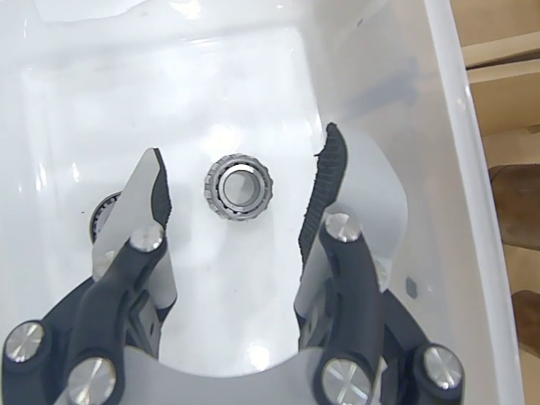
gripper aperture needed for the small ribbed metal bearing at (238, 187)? It's about 3.7 centimetres across.
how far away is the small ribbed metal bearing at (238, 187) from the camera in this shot The small ribbed metal bearing at (238, 187) sits about 19.2 centimetres away.
